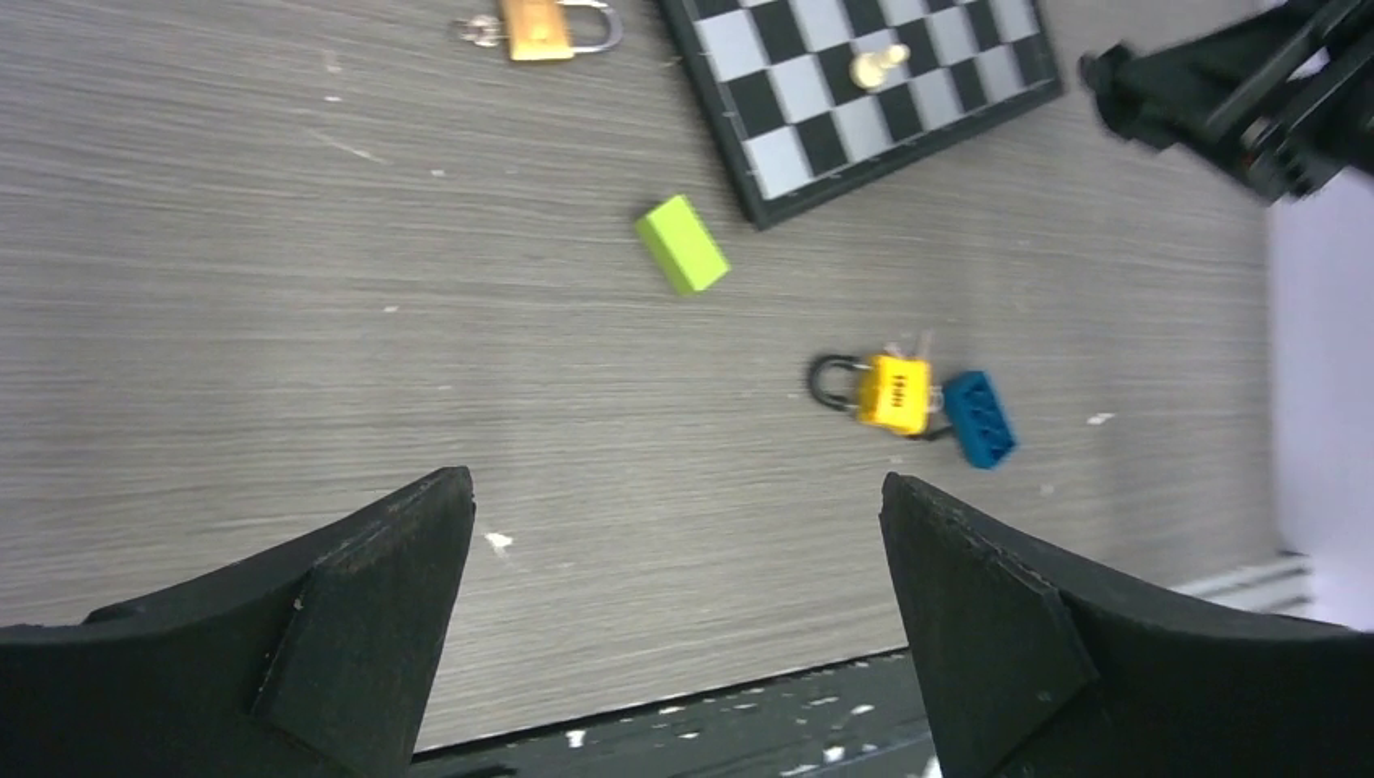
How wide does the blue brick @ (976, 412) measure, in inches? 1.5 inches
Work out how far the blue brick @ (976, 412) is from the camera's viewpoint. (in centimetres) 48.9 centimetres
